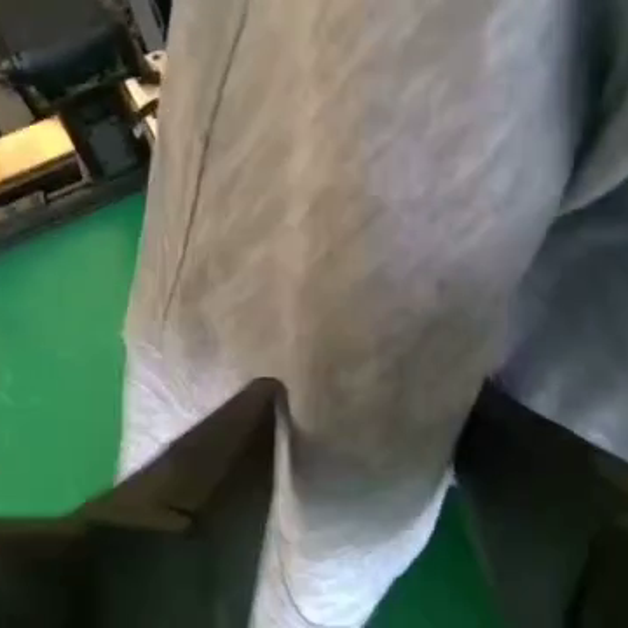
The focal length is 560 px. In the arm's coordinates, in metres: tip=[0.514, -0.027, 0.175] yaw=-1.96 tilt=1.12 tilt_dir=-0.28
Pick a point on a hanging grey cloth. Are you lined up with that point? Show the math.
Hanging grey cloth: pixel (370, 456)
Spot straight below the gripper: (359, 410)
Error right in the picture ≈ 0.001 m
Error up in the picture ≈ -0.008 m
Picture right, in the arm's axes = (cos(yaw), sin(yaw)) = (cos(-1.96), sin(-1.96)) = (-0.379, -0.925)
Picture up, in the arm's axes = (-sin(yaw), cos(yaw)) = (0.925, -0.379)
Move = error right × picture right + error up × picture up = 0.001 × (-0.379, -0.925) + (-0.008) × (0.925, -0.379) = (-0.008, 0.002) m
Goal = tip + move = (0.514, -0.027) + (-0.008, 0.002) = (0.506, -0.025) m
Distance to move = √((-0.008)² + 0.002²) = 0.008 m
Lined up (within 0.02 m)? 0.008 < 0.02, so yes
